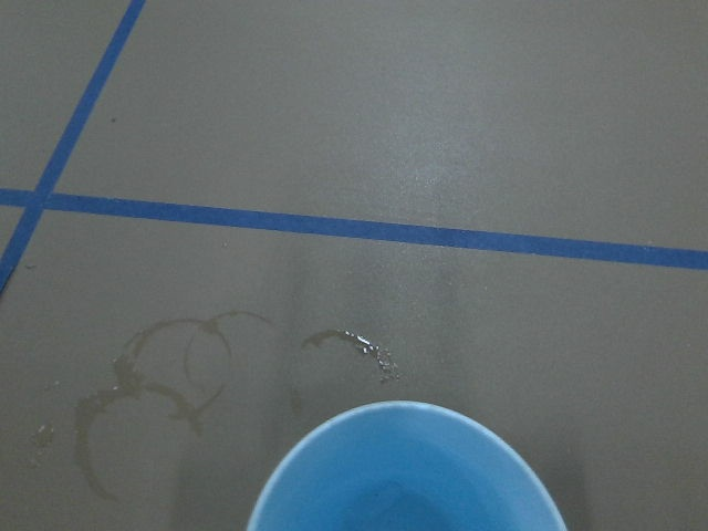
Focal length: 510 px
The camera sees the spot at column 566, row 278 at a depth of 238 mm.
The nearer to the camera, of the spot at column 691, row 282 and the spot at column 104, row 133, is the spot at column 691, row 282.
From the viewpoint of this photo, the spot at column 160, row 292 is 239 mm away.
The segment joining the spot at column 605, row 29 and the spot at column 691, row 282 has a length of 172 mm.
